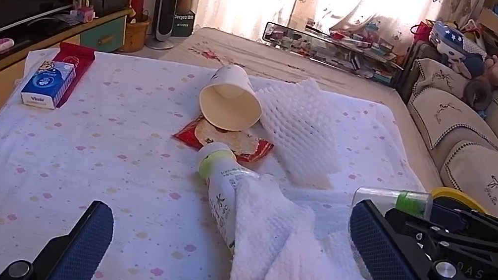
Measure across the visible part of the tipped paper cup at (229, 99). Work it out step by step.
Real span ≈ 7.0 cm
Edge pixels: (201, 112), (252, 90)
Span in the image = √((252 − 201)² + (112 − 90)²) = 56 px
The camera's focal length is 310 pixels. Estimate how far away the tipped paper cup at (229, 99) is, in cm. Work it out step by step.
Depth = focal length × real span / span in the image = 310 × 7.0 / 56 = 38.8 cm
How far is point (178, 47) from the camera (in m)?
2.032
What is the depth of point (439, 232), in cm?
16.8
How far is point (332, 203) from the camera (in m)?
0.326
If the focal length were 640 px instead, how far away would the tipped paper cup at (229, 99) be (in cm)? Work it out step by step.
Depth = focal length × real span / span in the image = 640 × 7.0 / 56 = 80.0 cm
